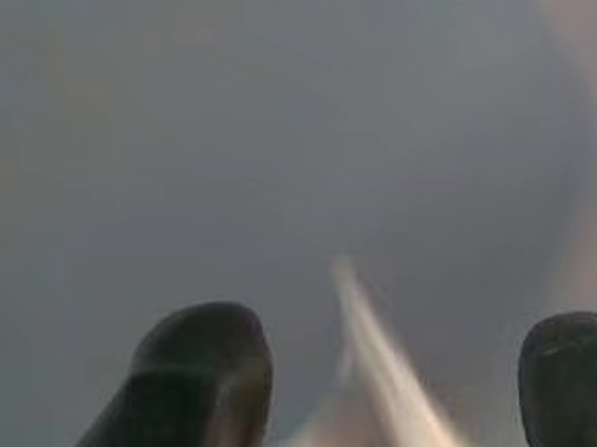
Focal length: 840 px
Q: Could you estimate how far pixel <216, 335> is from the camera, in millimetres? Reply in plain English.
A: The camera depth at pixel <216, 335> is 87 mm.
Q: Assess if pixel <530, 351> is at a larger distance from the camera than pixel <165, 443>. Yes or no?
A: yes
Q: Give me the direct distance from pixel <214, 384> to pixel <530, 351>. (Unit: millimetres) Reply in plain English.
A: A string stretched from pixel <214, 384> to pixel <530, 351> would measure 35 mm.
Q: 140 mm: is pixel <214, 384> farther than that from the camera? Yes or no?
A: no
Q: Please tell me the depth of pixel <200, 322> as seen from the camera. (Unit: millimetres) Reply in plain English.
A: Pixel <200, 322> is at a depth of 91 mm.
